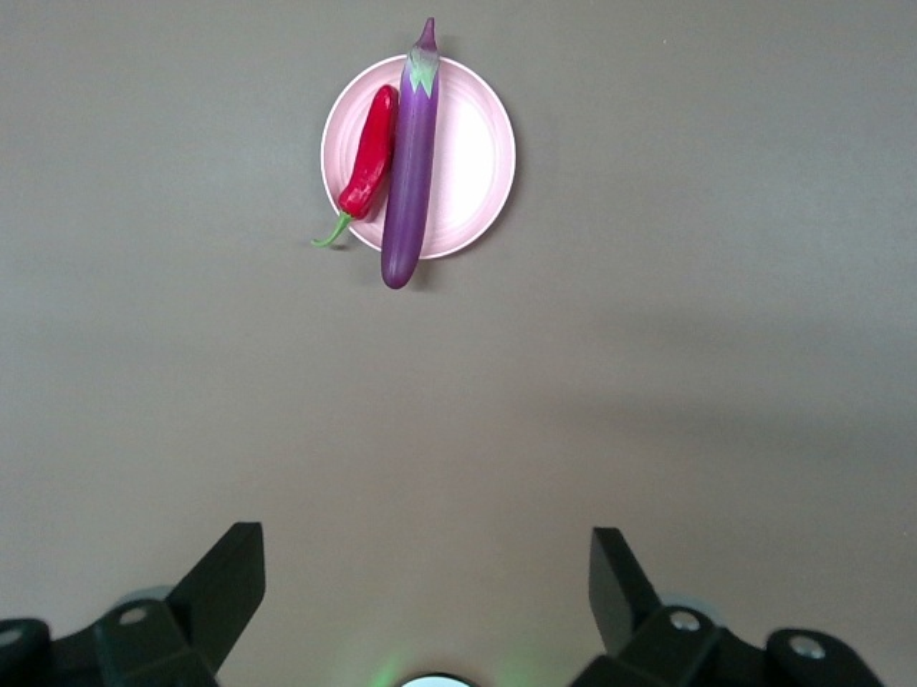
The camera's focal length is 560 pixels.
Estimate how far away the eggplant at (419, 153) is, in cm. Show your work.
True size ≈ 3.7 cm
Endpoints: (395, 151), (433, 155)
Apparent size = sqrt((433 - 395)^2 + (155 - 151)^2) = 38 px
Depth = focal length * true size / apparent size = 560 * 3.7 / 38 = 54.5 cm
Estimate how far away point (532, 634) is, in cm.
67.0
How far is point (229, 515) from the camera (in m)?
0.68
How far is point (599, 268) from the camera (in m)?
0.58
